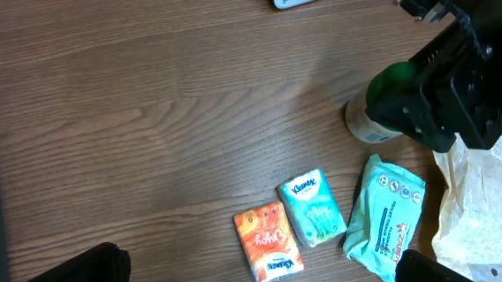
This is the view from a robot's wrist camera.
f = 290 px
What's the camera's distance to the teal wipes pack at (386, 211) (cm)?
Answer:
Roughly 31.4 cm.
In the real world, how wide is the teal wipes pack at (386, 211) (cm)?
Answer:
About 6.9 cm, judging by the image.
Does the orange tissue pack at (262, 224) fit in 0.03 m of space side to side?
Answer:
no
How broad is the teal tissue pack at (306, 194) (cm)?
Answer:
Around 5.0 cm, I'd say.
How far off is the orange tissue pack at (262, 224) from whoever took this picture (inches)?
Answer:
That's 11.5 in.
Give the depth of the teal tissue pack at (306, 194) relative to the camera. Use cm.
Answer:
I'd estimate 30.3 cm.
